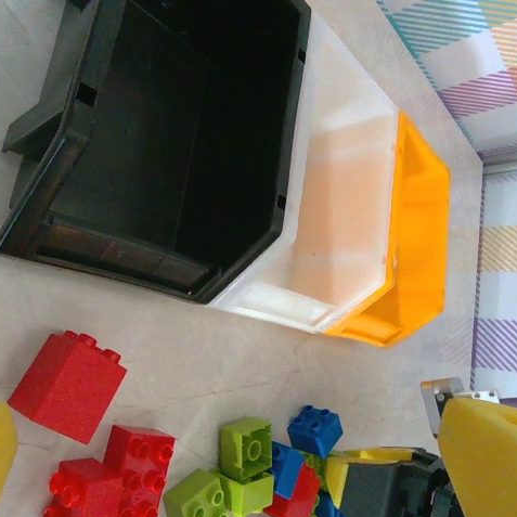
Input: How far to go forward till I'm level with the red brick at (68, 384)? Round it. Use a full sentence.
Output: The gripper's remaining advance to be level with the red brick at (68, 384) is 3 inches.
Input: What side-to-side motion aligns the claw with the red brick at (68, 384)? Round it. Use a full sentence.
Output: To line the gripper up with the red brick at (68, 384), it needs to move 3 inches to the left.
